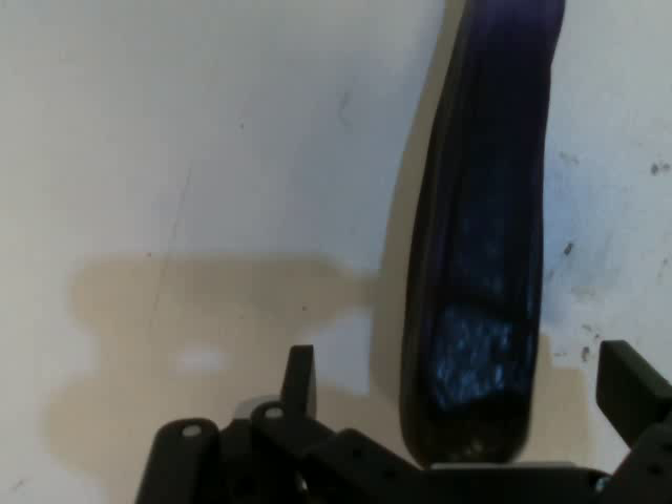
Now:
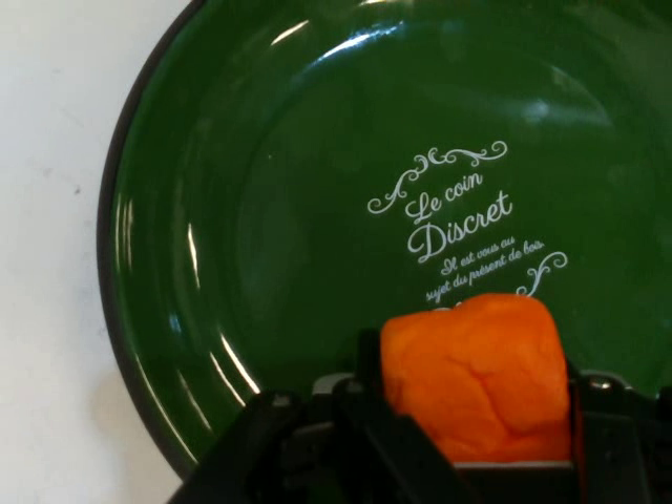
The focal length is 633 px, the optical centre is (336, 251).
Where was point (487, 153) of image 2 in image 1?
out of view
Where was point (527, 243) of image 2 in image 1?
out of view
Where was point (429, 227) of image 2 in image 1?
out of view
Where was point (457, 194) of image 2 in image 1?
out of view
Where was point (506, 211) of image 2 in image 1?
out of view
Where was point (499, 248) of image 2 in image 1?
out of view
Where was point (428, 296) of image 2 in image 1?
out of view
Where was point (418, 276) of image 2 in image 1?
out of view
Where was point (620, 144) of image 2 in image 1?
out of view
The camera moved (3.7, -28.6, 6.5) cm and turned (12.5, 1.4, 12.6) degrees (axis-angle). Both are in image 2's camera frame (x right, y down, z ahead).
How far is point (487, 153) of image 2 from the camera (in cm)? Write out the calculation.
Same point in image 1: out of view, so can't triangulate
Depth by eye ≈ 22.3 cm
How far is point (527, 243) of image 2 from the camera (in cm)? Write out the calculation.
Same point in image 1: out of view, so can't triangulate
Depth by eye ≈ 21.7 cm
